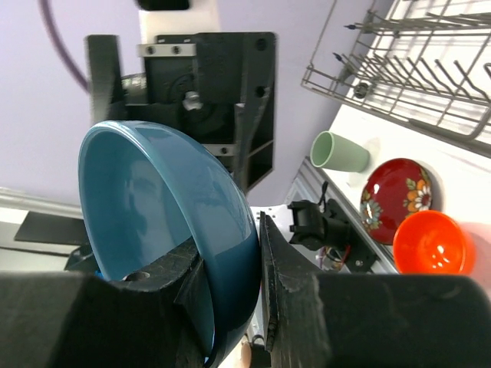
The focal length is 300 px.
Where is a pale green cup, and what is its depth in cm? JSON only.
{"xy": [333, 152], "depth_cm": 59.7}
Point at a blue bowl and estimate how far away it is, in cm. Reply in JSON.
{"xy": [156, 191], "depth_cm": 17.5}
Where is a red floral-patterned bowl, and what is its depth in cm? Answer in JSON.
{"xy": [396, 193], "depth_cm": 54.8}
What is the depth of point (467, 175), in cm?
44.3
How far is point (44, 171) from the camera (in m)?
0.73
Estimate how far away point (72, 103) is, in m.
0.66
